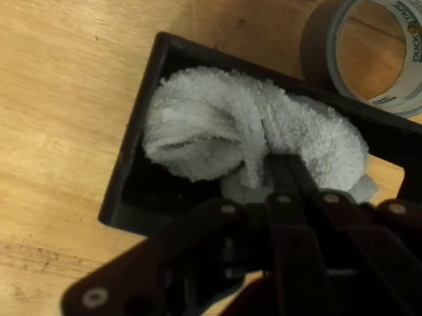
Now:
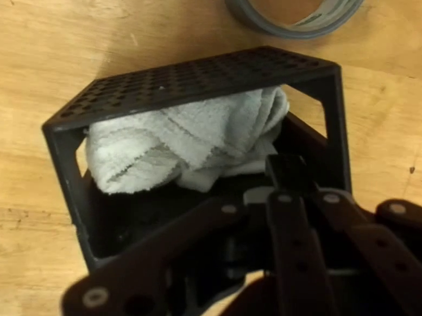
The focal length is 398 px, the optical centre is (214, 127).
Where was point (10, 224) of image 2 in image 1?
[35, 265]
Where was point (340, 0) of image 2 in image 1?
[419, 87]
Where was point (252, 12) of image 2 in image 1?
[341, 86]
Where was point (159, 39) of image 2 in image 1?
hidden
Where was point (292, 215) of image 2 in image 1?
on the gripper
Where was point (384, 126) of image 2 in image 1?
out of view
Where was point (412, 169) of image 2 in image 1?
out of view
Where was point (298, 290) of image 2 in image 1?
on the gripper
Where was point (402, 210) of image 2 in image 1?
on the gripper
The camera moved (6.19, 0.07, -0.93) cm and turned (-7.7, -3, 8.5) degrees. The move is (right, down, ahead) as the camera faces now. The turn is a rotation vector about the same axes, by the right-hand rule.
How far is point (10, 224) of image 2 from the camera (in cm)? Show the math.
In image 1: (35, 265)
Lens distortion: small
Without the rotation = (35, 265) rotated by (7.7, 3, -8.5) degrees = (83, 227)
Shift in x = 83 - 10 = 73 px
Pixels from centre = 83 - 214 = -131 px
Depth = (focal length * move right - pixels from centre * move ahead) / shift = (398 * 6.19 - (-131) * (-0.93)) / 73 = (2463.62 - 121.83) / 73 = 2341.79 / 73 = 32.1 cm
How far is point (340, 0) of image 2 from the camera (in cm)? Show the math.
In image 1: (419, 87)
Lens distortion: small
Without the rotation = (419, 87) rotated by (7.7, 3, -8.5) degrees = (440, -4)
Shift in x = 440 - 340 = 100 px
Pixels from centre = 440 - 214 = 226 px
Depth = (focal length * move right - pixels from centre * move ahead) / shift = (398 * 6.19 - 226 * (-0.93)) / 100 = (2463.62 - (-210.18)) / 100 = 2673.8 / 100 = 26.7 cm
